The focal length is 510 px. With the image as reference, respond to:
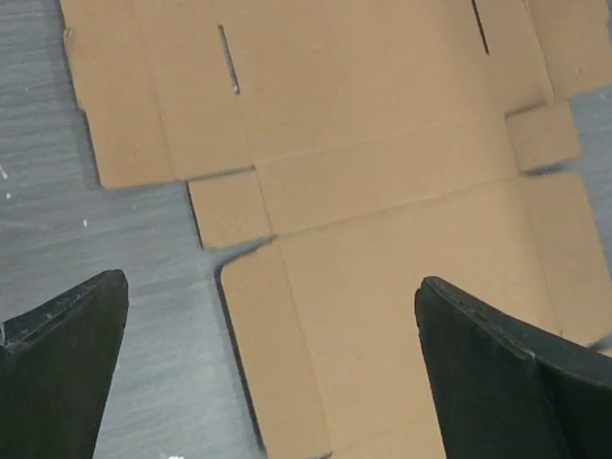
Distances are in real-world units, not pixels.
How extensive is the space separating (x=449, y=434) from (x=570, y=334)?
442 mm

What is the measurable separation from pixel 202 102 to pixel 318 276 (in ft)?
0.555

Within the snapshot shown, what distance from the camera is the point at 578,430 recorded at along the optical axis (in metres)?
0.073

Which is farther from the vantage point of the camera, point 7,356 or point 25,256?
point 25,256

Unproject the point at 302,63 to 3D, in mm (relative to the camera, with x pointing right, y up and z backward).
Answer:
(-3, 142, -435)

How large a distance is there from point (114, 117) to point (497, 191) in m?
0.348

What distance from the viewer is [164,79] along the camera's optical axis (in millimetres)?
394

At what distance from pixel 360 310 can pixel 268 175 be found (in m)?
0.136

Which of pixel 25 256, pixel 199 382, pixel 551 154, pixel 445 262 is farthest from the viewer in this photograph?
pixel 551 154

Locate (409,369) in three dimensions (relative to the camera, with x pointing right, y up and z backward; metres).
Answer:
(0.088, -0.119, -0.444)

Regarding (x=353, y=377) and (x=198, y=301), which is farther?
(x=353, y=377)

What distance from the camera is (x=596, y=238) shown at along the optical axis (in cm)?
52.7

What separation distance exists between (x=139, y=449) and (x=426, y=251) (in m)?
0.283

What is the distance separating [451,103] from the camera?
1.581 ft

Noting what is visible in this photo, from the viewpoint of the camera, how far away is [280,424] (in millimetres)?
402

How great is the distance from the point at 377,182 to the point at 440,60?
0.450ft

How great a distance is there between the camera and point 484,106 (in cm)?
49.4

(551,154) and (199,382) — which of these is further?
(551,154)

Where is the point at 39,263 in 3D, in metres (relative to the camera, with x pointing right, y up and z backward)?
(-0.190, -0.024, -0.354)

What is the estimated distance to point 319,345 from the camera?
41.9cm

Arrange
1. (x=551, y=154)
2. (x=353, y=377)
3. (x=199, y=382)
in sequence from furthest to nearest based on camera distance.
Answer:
(x=551, y=154)
(x=353, y=377)
(x=199, y=382)

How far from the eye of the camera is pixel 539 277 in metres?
0.499

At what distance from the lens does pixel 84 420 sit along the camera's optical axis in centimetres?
11.5
